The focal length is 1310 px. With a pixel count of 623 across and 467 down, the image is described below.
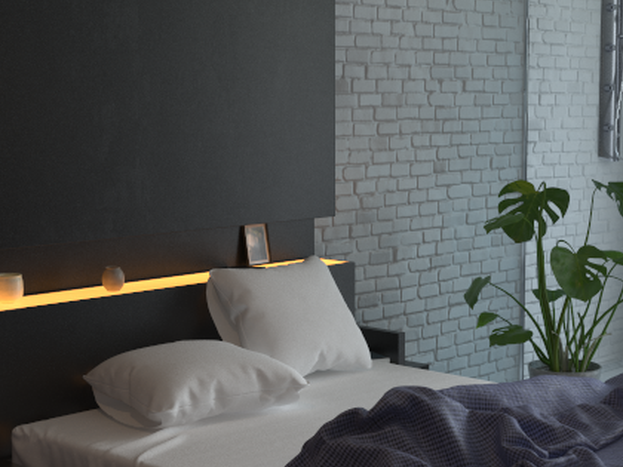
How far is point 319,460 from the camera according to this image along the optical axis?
121 inches

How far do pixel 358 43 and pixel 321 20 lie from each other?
462 mm

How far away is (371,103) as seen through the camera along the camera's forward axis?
5402 millimetres

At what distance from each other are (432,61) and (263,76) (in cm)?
122

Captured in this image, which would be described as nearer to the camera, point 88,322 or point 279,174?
point 88,322

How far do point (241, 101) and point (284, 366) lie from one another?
1.09 m

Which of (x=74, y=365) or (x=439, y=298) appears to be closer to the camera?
(x=74, y=365)

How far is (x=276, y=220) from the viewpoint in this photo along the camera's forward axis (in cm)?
479

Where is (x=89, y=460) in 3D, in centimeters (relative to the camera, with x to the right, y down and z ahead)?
(-60, 62, 357)

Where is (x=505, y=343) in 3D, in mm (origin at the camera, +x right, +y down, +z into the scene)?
(791, 449, 5329)

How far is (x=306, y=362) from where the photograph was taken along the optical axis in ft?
14.2

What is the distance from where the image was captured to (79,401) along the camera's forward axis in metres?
4.06

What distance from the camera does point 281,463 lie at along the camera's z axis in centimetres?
343

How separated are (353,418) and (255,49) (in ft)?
6.20

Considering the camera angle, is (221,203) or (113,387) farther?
(221,203)

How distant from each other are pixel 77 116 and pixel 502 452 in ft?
5.89

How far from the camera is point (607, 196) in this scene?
5921mm

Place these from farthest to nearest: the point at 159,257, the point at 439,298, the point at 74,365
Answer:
the point at 439,298 → the point at 159,257 → the point at 74,365

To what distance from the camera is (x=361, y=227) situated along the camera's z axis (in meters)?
5.41

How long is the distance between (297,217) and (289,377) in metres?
1.02

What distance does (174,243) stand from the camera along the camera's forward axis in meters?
4.59

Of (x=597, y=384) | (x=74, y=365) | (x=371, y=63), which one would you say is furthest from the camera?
(x=371, y=63)

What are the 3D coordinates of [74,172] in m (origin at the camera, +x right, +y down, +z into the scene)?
(-0.74, -0.19, 4.13)
